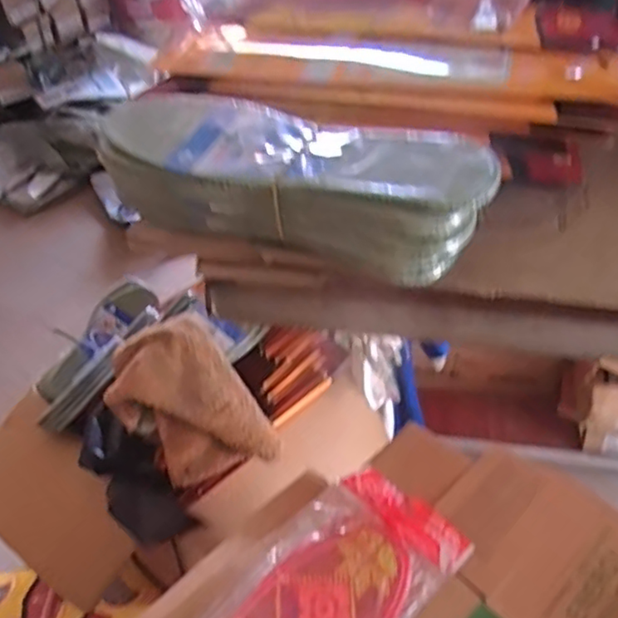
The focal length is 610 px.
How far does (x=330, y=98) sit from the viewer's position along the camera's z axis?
1.254 feet

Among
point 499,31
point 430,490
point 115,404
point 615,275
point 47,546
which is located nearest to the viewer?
point 615,275

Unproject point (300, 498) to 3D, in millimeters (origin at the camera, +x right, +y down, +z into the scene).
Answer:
(-7, 155, 503)

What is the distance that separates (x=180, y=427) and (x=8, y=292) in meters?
1.025

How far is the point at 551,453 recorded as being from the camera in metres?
0.992

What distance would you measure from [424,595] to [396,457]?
13.6 centimetres

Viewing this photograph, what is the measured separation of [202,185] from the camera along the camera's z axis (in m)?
0.319

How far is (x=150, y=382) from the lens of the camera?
2.238 ft

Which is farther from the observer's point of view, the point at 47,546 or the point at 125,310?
the point at 125,310

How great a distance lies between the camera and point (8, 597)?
2.999 feet

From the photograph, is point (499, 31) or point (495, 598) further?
point (495, 598)

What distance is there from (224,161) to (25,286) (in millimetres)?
1381

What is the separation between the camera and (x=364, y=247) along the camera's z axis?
304 mm

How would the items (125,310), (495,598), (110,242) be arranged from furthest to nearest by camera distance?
(110,242) > (125,310) > (495,598)

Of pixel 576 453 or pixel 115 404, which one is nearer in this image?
pixel 115 404

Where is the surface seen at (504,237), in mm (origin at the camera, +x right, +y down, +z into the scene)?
(105, -38, 328)

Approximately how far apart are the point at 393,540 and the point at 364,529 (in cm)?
2.3

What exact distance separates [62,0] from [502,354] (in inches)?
76.37

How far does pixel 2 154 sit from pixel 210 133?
5.904 feet

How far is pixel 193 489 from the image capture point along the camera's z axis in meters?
0.696

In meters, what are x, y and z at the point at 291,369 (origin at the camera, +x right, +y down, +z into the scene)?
(-0.024, 0.081, 0.831)

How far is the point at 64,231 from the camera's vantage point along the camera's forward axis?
1691mm

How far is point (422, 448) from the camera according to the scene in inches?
21.85
